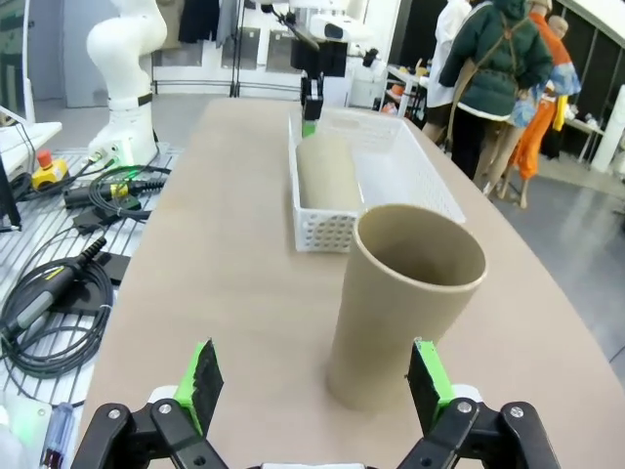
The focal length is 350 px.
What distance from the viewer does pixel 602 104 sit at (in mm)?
3807

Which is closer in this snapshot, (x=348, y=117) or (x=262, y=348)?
(x=262, y=348)

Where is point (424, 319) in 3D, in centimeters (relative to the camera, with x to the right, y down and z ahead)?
(6.2, 4.1, 19.0)

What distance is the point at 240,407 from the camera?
0.870 ft

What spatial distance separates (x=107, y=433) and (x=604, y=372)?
509 millimetres

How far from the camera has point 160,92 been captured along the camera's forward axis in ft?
11.659

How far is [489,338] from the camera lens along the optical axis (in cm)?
35.8

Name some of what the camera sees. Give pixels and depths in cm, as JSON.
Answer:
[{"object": "upright tan cup", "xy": [405, 303], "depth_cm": 18.3}]

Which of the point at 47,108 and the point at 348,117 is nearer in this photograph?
the point at 348,117

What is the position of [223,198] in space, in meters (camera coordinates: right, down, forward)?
(-0.132, -0.070, 0.503)

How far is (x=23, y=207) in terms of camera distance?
635 mm

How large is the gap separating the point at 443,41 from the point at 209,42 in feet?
8.595

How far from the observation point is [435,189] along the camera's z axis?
481 mm

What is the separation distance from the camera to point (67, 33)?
2.592m

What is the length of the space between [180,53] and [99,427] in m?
4.107

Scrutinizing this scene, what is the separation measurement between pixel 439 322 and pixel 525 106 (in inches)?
87.00

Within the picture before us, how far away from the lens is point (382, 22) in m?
3.384

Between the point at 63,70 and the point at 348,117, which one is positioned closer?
the point at 348,117
